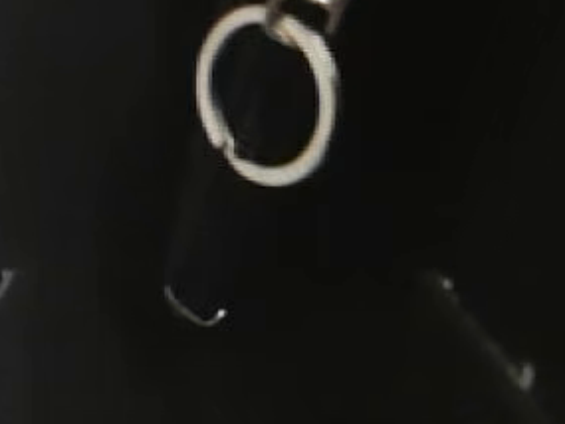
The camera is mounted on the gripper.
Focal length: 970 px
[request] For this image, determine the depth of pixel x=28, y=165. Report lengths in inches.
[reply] The camera sees pixel x=28, y=165 at a depth of 6.6 inches.
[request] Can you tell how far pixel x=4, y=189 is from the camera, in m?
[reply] Relative to the camera, pixel x=4, y=189 sits at a depth of 0.172 meters.
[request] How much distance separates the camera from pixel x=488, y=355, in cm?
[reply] From where the picture was taken, pixel x=488, y=355 is about 10.0 centimeters away.
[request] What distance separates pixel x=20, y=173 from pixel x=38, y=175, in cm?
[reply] The distance of pixel x=20, y=173 from pixel x=38, y=175 is about 0.4 centimeters.
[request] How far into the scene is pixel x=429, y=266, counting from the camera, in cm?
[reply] The depth of pixel x=429, y=266 is 14.1 centimeters.
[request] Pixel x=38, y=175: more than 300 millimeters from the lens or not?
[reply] No
